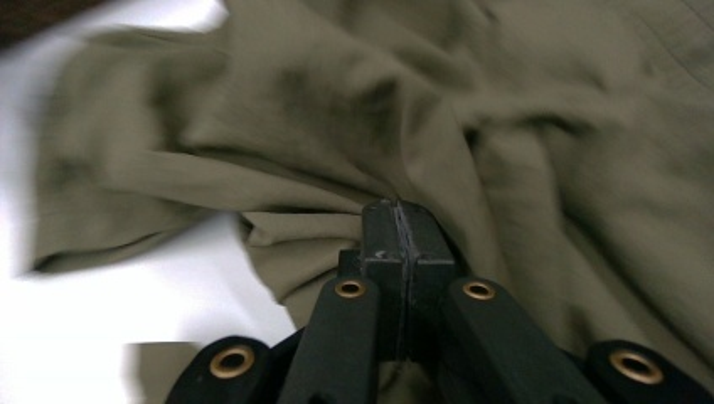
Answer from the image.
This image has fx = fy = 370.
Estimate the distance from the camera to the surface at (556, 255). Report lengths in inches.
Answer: The z-distance from the camera to the surface at (556, 255) is 4 inches.
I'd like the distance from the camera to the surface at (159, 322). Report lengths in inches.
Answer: The surface at (159, 322) sits 6 inches from the camera.
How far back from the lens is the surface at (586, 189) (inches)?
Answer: The z-distance from the camera to the surface at (586, 189) is 4 inches.
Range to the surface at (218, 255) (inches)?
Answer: From the lens, the surface at (218, 255) is about 7 inches away.
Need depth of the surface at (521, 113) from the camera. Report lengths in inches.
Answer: The surface at (521, 113) appears at a camera distance of 5 inches.
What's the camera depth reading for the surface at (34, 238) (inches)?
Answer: The estimated depth of the surface at (34, 238) from the camera is 7 inches.
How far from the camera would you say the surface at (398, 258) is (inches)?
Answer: The surface at (398, 258) sits 3 inches from the camera.
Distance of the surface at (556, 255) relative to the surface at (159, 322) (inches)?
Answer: The estimated distance from the surface at (556, 255) to the surface at (159, 322) is 6 inches.
